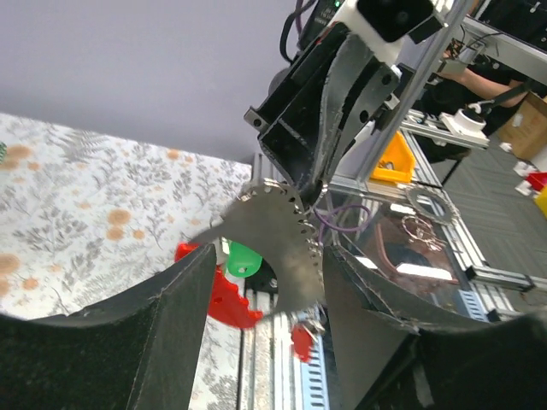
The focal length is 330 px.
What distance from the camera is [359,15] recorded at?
0.23 meters

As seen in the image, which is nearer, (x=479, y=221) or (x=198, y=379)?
(x=198, y=379)

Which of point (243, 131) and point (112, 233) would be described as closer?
point (112, 233)

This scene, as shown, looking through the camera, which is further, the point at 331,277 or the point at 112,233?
the point at 112,233

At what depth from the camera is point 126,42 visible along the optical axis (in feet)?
2.24

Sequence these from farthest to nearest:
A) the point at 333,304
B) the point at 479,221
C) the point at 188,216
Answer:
the point at 479,221 → the point at 188,216 → the point at 333,304

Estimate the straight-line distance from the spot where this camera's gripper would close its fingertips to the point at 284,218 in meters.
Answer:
0.03

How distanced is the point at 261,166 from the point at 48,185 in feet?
1.49

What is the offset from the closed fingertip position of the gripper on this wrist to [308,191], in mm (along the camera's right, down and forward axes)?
(22, -28, 34)

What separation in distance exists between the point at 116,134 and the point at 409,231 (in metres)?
0.77

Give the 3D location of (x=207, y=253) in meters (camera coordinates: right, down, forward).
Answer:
(-0.027, 0.017, 0.131)

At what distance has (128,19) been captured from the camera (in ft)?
2.15

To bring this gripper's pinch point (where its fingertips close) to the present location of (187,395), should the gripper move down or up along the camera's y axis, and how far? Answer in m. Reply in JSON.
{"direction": "down", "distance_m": 0.041}

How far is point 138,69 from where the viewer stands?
2.367 ft

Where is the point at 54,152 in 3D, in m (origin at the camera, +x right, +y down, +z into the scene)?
(-0.460, -0.119, 0.683)

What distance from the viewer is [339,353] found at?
4.78 inches

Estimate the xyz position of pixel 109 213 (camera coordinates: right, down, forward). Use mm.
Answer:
(-306, 8, 610)

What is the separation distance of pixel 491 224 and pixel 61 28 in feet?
10.10

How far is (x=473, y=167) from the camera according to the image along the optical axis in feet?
11.30

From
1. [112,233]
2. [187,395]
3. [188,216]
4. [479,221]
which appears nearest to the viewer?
[187,395]

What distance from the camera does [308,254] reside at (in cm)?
18.8

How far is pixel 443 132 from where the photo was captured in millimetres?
1313

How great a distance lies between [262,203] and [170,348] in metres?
0.09

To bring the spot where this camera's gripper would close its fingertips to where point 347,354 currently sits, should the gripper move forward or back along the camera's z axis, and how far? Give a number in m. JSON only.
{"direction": "back", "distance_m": 0.043}

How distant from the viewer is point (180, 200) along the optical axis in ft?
2.24

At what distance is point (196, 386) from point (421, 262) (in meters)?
0.55

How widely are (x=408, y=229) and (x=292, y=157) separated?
0.69 m
